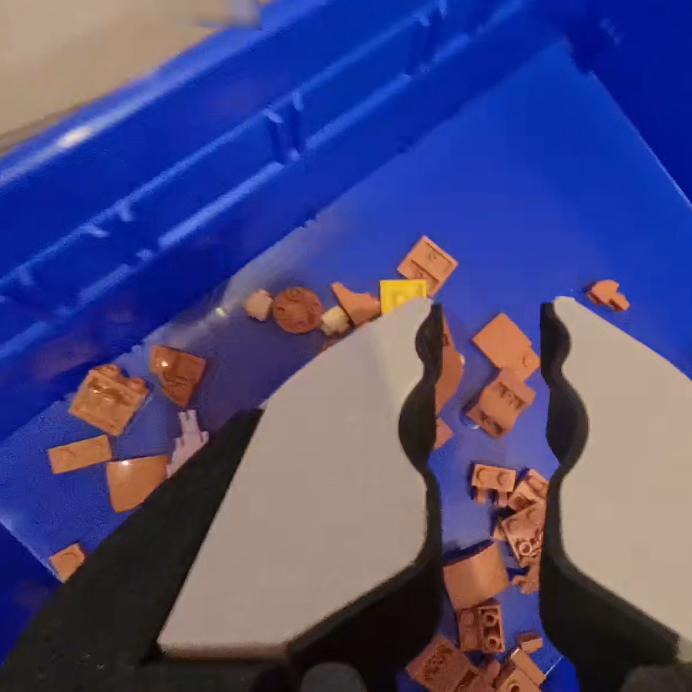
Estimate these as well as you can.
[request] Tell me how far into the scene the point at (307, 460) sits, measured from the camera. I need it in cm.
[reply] Roughly 8.9 cm.
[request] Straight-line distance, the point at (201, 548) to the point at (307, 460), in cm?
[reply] I'd say 1.7 cm.
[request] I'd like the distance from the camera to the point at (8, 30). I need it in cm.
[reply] 23.0 cm or so.
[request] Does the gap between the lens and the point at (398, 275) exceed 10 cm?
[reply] yes
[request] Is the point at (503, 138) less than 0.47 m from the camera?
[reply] yes
